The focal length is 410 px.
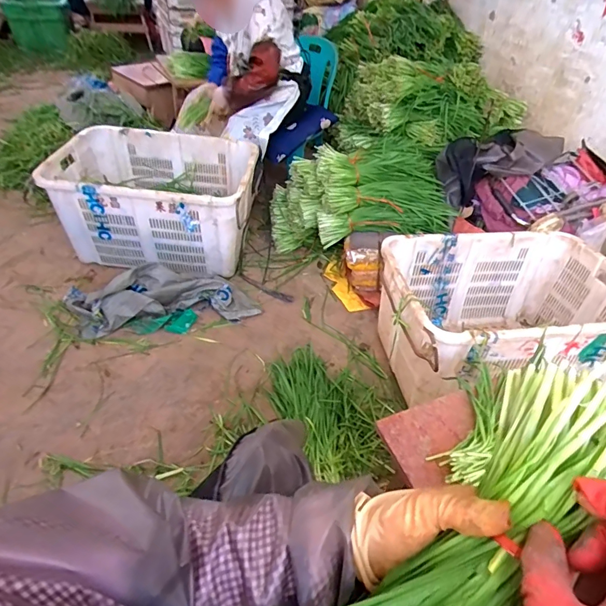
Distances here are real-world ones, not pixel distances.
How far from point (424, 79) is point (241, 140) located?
0.850 metres

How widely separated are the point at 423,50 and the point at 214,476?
233.0 centimetres

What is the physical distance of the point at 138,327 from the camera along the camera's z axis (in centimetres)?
138.6

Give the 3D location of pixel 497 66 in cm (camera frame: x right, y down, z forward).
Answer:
(106.9, -130.0, 226.2)

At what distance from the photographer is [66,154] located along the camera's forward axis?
1.414 meters

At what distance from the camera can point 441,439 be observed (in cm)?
71.9

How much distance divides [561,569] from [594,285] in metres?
1.328

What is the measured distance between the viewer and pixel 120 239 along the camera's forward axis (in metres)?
1.448

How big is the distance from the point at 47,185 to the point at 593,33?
2.234 meters

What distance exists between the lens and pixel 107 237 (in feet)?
4.737

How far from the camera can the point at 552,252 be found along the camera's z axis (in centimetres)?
140.2

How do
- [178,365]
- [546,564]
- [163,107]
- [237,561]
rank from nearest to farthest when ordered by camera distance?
[546,564] → [237,561] → [178,365] → [163,107]

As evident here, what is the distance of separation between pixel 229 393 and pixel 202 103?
1.174 m

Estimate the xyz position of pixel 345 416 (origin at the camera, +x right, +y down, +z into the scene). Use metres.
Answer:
(0.119, 0.317, 1.148)

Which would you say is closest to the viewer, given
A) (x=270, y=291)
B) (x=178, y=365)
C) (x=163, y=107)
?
(x=178, y=365)

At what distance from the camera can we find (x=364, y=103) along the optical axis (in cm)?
192.6

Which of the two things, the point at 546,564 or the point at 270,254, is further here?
the point at 270,254

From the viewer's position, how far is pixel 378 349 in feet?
4.637

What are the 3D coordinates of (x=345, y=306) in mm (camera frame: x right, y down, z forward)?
(162, 12, 1563)

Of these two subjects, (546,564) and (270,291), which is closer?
(546,564)

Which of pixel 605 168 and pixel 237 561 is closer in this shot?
pixel 237 561

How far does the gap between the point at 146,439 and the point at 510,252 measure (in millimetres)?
1279

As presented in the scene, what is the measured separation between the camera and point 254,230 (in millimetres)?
1862
